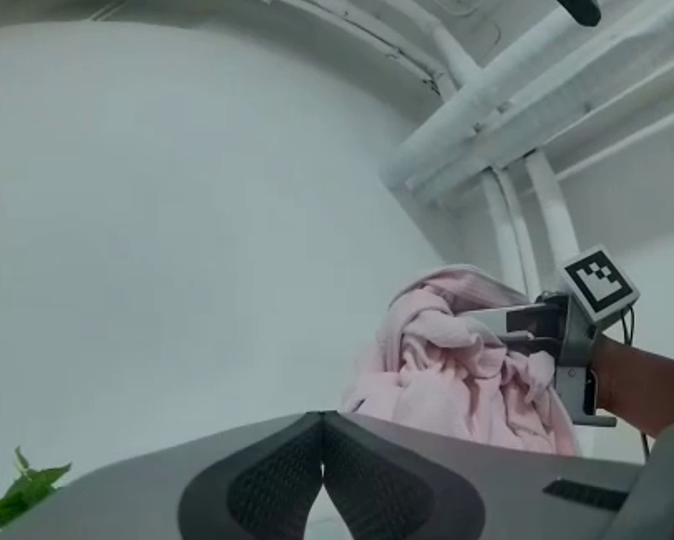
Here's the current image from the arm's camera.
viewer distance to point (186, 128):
28 inches
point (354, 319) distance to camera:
31 inches
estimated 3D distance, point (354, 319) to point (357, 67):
62 inches
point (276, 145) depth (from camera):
34 inches
